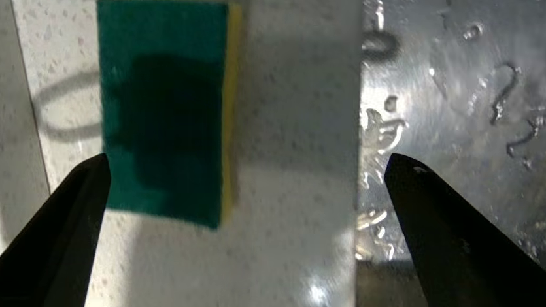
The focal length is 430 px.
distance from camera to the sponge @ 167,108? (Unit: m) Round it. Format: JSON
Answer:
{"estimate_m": 0.17}
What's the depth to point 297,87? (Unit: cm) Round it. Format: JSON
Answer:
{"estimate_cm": 19}
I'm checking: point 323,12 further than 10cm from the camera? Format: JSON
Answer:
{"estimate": true}
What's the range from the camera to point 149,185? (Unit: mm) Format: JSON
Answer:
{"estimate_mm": 181}
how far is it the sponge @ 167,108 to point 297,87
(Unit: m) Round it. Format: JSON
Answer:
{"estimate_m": 0.06}
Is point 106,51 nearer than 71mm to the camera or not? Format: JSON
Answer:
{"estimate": false}
